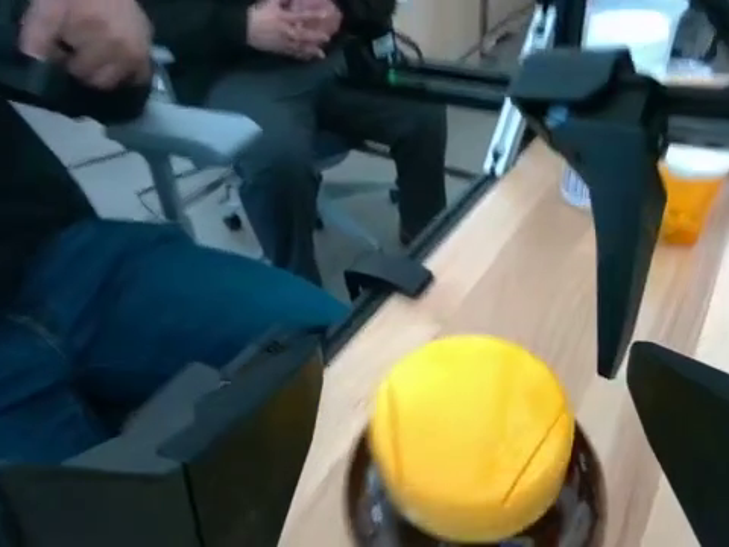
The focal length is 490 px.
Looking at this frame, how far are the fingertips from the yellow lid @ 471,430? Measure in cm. approx. 1.5 centimetres
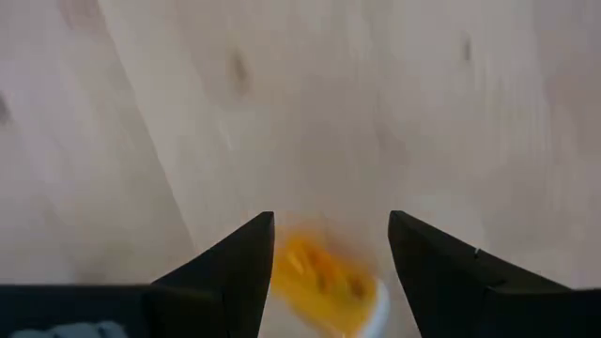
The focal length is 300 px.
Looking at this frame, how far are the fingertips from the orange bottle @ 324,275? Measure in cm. approx. 9.4 centimetres
